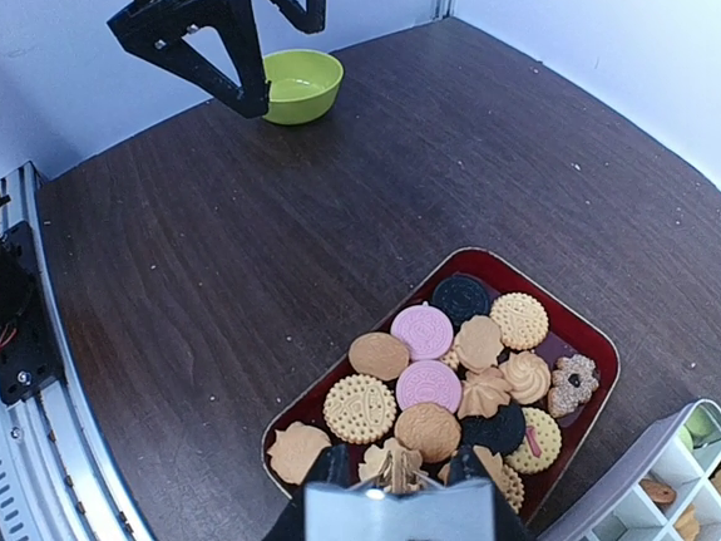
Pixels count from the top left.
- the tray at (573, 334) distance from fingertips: 265 mm
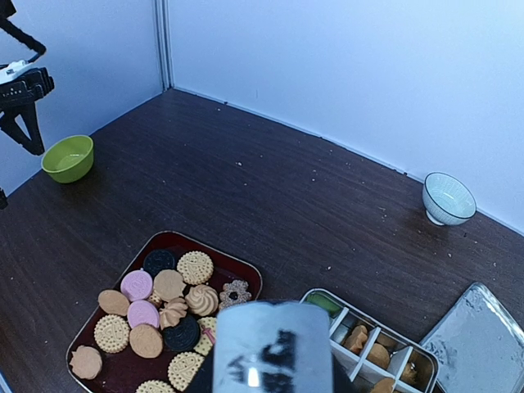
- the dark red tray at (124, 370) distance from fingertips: 265 mm
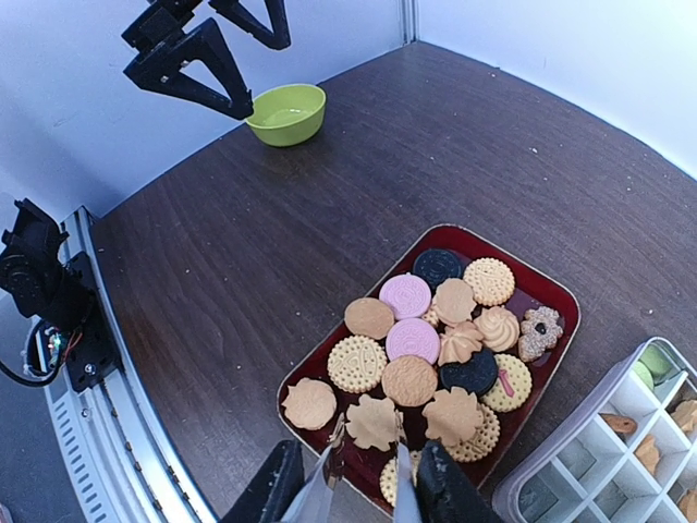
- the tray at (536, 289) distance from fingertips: 276 mm
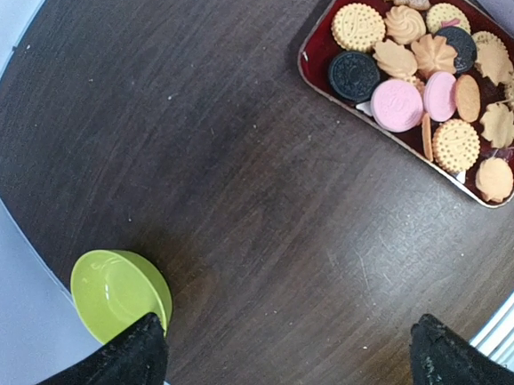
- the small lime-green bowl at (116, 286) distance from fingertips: 260 mm
